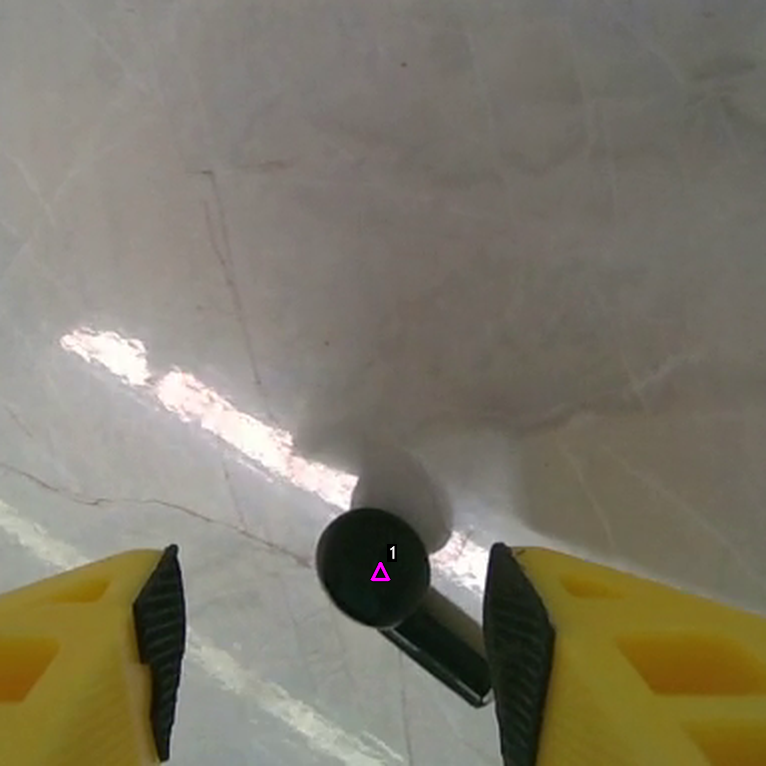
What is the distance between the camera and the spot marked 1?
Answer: 9.1 cm.
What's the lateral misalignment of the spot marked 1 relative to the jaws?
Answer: 0.5 cm to the right.
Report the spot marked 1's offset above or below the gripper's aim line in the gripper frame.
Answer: 0.4 cm up.
